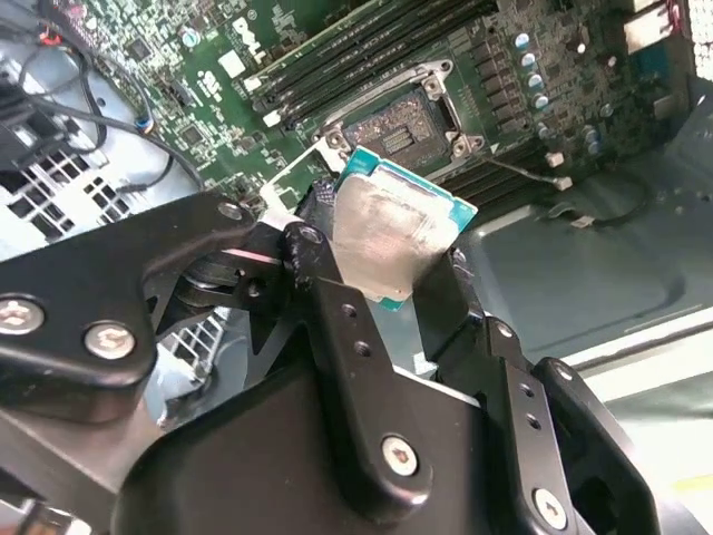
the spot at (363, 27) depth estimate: 26.1 cm.
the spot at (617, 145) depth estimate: 30.1 cm.
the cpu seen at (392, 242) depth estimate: 14.7 cm.
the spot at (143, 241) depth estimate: 8.1 cm.
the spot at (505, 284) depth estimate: 28.7 cm.
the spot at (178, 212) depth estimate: 9.4 cm.
